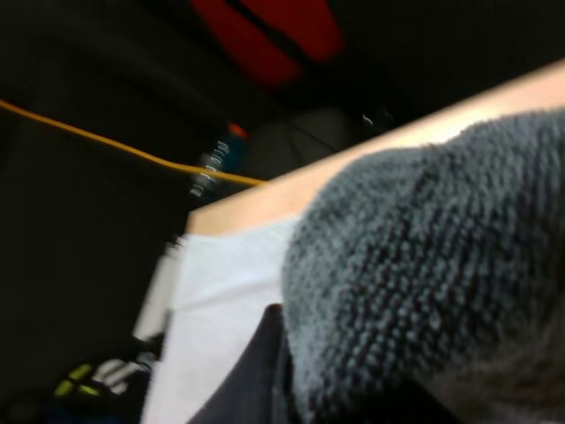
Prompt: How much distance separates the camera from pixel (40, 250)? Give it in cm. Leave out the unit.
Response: 102.5

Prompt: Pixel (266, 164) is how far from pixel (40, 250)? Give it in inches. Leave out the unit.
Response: 19.6

